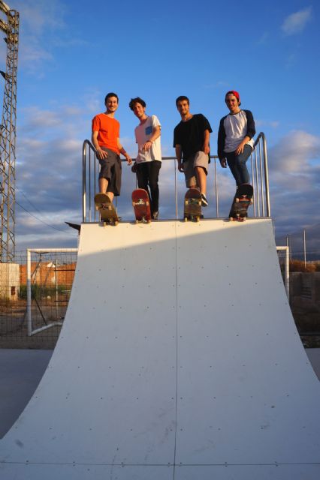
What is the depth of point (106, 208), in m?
3.850
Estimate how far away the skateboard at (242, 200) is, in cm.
376.2
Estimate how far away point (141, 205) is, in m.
3.879
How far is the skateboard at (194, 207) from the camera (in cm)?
380.1
